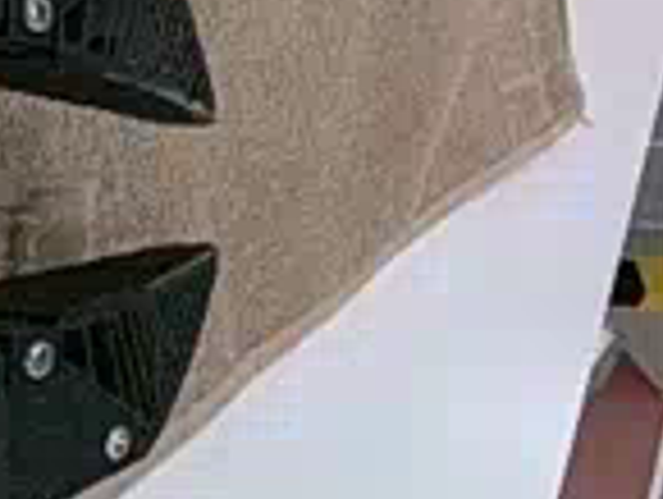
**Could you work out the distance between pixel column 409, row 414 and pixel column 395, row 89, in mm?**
Approx. 121 millimeters

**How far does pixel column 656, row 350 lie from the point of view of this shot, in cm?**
Approx. 251.2 centimeters

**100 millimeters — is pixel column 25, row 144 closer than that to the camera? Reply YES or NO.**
NO

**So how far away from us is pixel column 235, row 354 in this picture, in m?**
Approx. 0.288 meters

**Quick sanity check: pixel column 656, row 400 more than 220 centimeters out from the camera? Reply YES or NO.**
YES

